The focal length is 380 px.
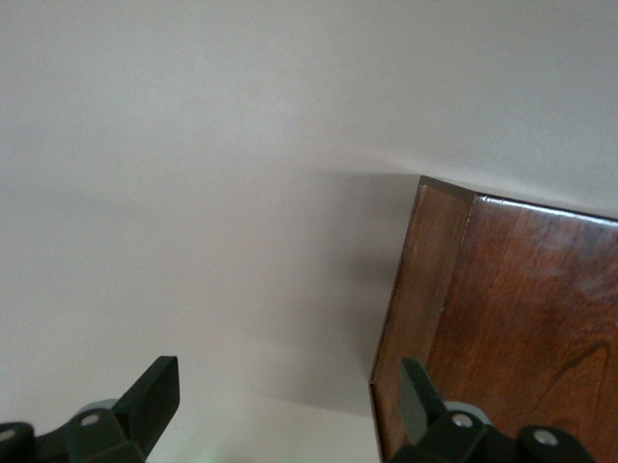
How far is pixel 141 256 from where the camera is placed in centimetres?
58.2

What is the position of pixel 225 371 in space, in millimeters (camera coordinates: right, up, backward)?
(-144, -226, -620)

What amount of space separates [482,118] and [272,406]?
554mm

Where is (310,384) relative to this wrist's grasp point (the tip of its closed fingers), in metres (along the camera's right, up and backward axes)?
(0.008, -0.183, -0.452)

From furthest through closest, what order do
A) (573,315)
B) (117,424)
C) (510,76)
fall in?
(510,76) → (573,315) → (117,424)

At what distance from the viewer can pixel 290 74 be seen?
0.510m

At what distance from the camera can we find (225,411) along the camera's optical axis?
637 millimetres

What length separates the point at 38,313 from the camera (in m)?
0.614

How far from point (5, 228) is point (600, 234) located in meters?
0.780

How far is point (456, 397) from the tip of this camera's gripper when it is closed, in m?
0.278

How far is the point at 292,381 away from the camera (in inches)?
24.29

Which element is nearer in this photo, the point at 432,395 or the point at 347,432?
the point at 432,395

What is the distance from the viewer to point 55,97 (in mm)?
534

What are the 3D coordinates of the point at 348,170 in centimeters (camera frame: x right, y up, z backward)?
(5.1, 9.4, -53.5)

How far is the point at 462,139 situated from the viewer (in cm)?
51.6

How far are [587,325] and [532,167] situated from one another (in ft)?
0.832

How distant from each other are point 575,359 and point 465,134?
306 millimetres

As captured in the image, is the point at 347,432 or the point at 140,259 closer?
the point at 140,259

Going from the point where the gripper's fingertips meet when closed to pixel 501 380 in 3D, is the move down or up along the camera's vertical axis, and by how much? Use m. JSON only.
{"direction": "down", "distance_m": 0.080}

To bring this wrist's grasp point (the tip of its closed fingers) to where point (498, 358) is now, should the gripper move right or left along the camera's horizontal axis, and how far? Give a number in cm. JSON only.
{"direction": "right", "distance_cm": 19.1}

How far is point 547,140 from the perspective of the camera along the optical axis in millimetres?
511

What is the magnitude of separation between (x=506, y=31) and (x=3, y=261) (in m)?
0.818

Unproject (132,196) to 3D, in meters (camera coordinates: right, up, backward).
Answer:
(-0.270, 0.059, -0.561)

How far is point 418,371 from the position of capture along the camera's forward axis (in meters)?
0.144

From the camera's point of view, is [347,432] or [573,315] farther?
[347,432]

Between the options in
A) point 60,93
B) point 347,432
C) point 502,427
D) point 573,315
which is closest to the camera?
point 573,315

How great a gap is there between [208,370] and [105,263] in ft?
0.785
